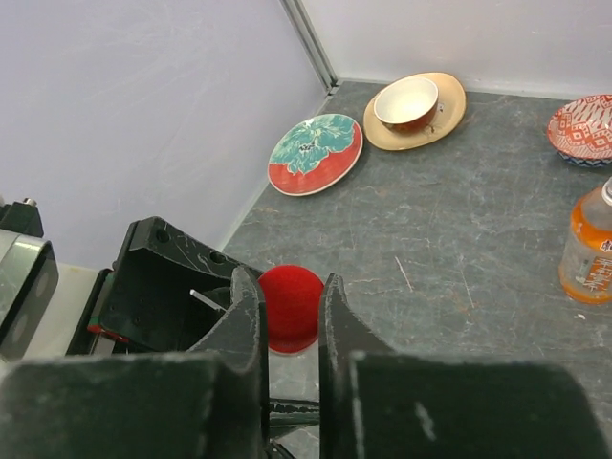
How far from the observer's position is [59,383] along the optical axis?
0.032 meters

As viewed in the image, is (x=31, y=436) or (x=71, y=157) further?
(x=71, y=157)

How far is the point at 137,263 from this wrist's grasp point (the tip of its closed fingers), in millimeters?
96

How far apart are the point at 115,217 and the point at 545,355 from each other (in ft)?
2.298

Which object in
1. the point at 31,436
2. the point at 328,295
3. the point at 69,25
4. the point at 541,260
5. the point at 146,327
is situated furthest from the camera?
the point at 69,25

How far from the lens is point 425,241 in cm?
59.9

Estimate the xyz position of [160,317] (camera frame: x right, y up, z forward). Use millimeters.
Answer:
(-76, -47, 197)

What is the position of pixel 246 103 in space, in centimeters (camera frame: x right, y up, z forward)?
(-12.6, 27.5, 81.0)

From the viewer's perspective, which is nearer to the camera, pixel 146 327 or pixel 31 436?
pixel 31 436

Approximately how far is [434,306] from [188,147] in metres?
0.540

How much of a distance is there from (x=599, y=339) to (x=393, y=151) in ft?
1.437

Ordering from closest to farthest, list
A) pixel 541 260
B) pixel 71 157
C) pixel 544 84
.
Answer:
pixel 541 260, pixel 71 157, pixel 544 84

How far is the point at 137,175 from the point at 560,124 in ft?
2.318

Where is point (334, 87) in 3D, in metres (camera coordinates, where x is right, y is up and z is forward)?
(0.076, 0.361, 0.942)

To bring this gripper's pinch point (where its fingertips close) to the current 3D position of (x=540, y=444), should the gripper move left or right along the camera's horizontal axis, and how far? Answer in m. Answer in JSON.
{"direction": "right", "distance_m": 0.020}

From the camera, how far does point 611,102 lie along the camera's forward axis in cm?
52.9

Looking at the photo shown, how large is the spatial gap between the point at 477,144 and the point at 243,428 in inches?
27.43

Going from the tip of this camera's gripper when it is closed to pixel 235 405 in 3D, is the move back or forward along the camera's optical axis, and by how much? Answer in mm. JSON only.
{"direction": "back", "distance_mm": 107}

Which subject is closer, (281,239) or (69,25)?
(69,25)

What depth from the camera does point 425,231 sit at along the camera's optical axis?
0.608 metres

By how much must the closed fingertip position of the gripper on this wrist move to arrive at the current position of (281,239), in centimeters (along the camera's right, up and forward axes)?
(-4.2, 0.2, 58.7)

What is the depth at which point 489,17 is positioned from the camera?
607mm

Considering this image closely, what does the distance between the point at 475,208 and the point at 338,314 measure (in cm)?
55.7

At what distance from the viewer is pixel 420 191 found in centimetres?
65.1

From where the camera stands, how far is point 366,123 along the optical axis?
759 mm

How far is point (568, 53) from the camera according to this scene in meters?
0.584

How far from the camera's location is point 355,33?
2.604ft
